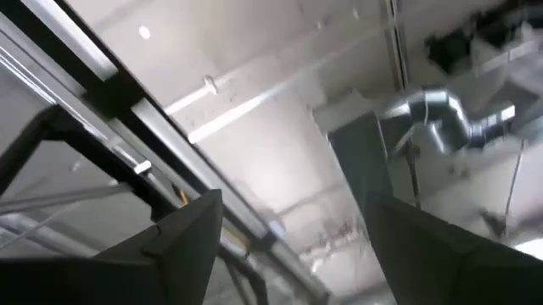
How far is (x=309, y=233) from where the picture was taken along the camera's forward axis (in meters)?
3.015

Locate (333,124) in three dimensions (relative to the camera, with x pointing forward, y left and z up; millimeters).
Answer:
(1828, -429, 193)

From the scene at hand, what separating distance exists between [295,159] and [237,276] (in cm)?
146.6

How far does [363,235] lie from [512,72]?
202.1cm

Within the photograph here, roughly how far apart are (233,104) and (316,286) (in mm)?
1726

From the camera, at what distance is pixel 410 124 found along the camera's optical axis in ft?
6.399

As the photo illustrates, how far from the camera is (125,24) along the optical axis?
1.457 metres

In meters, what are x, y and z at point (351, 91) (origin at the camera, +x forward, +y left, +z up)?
(2.005, -0.602, 0.461)

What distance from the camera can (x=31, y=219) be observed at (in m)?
2.145

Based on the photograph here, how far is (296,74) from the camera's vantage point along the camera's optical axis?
73.03 inches

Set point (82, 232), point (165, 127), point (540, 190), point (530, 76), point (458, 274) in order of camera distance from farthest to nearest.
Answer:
point (540, 190) > point (82, 232) > point (530, 76) > point (165, 127) > point (458, 274)

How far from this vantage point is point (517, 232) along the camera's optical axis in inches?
153.75

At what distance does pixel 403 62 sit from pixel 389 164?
0.765 meters

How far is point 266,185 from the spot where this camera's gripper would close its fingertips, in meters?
2.347

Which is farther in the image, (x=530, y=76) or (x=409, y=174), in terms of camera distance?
(x=409, y=174)

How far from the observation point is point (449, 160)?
9.449ft

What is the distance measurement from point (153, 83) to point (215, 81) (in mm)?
374

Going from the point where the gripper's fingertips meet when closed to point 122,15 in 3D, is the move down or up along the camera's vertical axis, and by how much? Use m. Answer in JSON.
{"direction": "up", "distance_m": 0.746}

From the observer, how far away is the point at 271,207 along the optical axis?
2.632 meters

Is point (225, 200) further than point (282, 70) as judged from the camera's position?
No

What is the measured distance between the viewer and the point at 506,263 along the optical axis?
0.179 ft

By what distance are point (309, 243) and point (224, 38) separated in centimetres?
239.0

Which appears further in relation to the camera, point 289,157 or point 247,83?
point 289,157

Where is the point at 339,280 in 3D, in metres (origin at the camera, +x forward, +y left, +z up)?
(3.704, -0.954, -1.722)

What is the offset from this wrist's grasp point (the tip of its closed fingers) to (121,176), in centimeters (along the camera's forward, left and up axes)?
(49.7, 33.8, -3.2)

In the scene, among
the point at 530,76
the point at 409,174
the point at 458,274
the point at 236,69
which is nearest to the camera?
the point at 458,274

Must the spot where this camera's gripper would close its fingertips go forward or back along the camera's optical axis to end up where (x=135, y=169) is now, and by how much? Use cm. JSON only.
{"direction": "forward", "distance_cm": 51.6}
